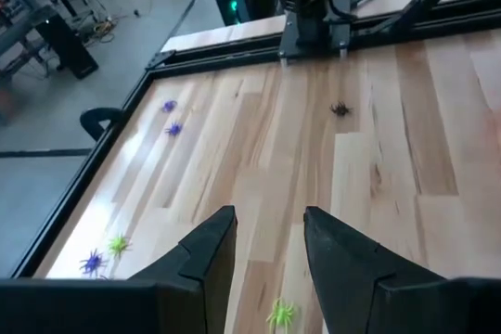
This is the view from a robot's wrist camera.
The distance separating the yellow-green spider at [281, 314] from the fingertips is 0.229 metres.
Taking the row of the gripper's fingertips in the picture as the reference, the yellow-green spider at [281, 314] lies below it.
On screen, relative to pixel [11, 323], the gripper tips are higher.
